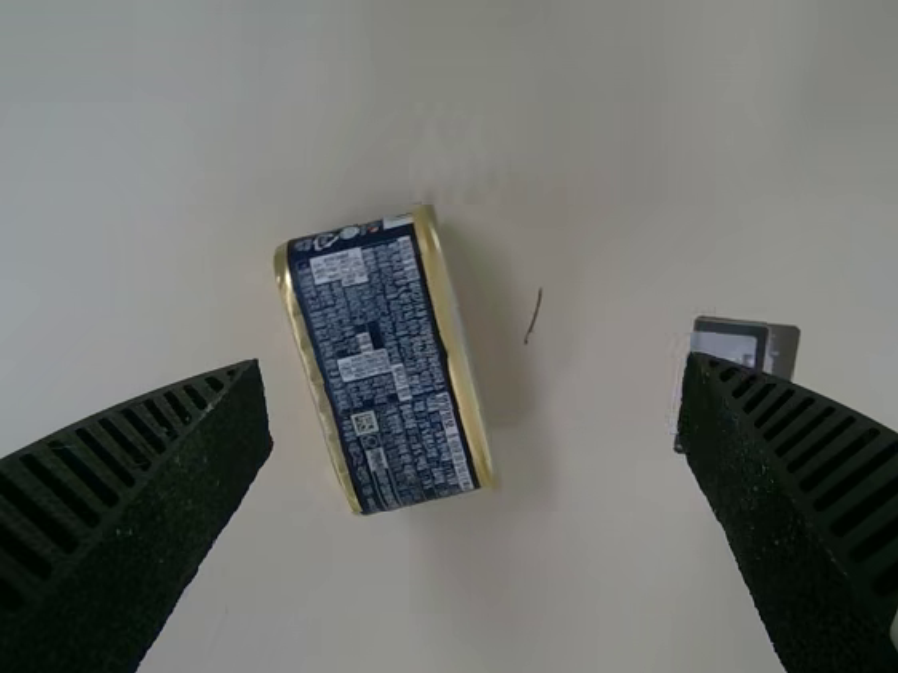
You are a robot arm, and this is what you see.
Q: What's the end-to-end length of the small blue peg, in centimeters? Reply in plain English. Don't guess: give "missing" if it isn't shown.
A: missing
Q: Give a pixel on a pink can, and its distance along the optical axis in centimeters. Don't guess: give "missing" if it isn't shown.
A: missing
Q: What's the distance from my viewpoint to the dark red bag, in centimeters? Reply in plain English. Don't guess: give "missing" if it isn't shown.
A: missing
